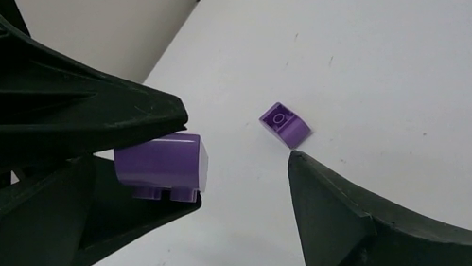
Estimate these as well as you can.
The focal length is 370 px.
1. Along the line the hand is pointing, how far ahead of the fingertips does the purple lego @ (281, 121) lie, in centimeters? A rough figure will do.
I'd say 19 centimeters.
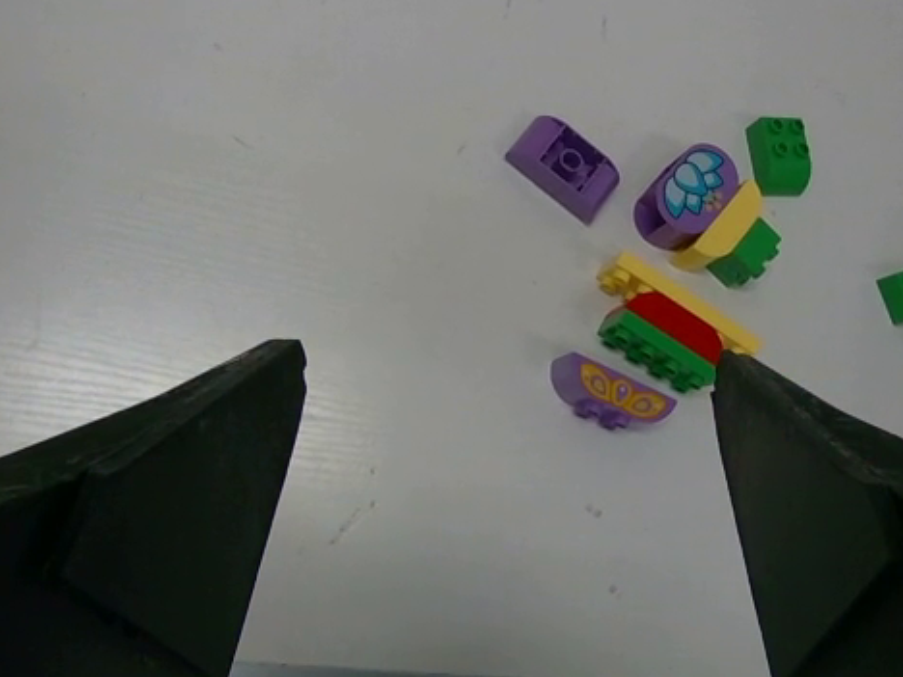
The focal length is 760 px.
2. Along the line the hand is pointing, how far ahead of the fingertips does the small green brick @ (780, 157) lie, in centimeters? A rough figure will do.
I'd say 28 centimeters.
